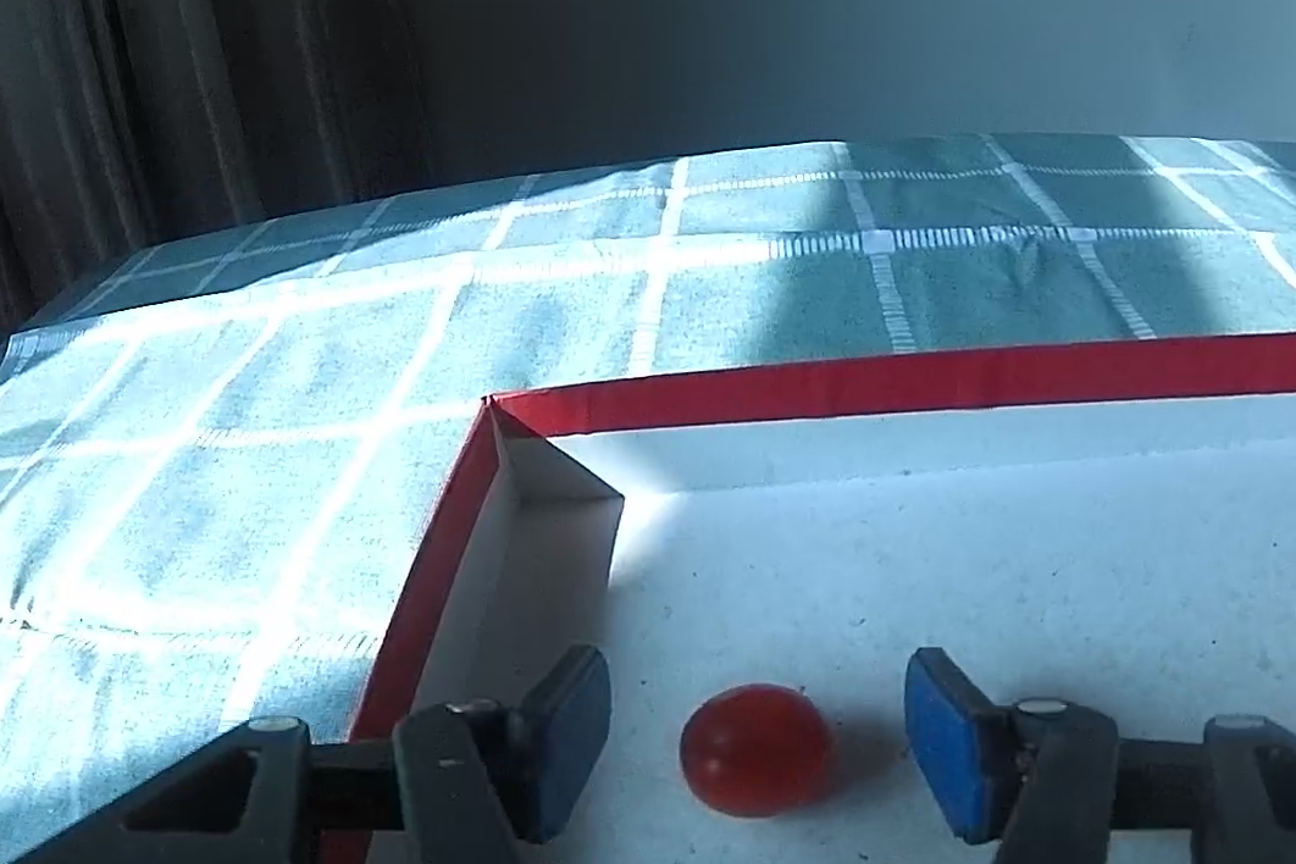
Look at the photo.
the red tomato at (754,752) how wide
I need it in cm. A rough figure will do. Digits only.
3
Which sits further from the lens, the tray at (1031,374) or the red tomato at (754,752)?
tray
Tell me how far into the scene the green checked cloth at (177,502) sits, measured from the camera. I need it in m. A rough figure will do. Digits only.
0.26
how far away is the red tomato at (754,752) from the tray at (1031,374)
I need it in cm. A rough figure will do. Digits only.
13
